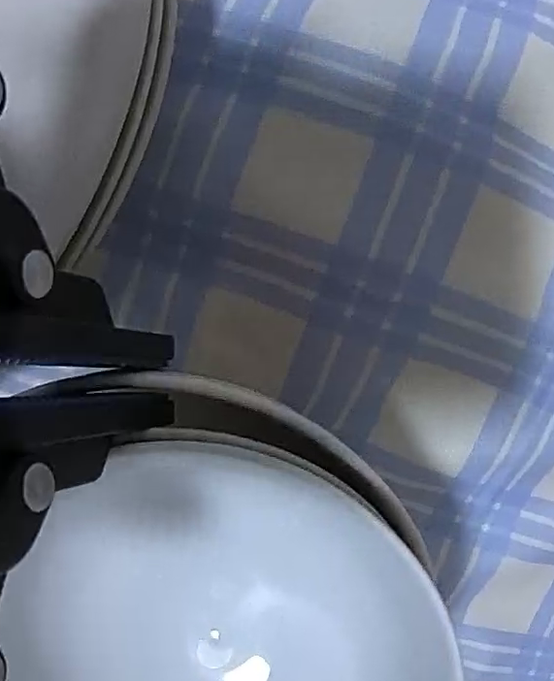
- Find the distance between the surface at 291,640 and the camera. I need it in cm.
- 12.8 centimetres
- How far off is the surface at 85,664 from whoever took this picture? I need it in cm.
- 13.0 centimetres
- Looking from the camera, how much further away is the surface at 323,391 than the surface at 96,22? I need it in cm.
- 3.7 centimetres
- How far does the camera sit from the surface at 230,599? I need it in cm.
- 13.1 centimetres
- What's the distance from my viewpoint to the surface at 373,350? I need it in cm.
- 15.6 centimetres
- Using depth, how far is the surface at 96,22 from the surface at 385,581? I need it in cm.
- 13.7 centimetres
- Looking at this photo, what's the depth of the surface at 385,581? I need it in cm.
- 11.1 centimetres
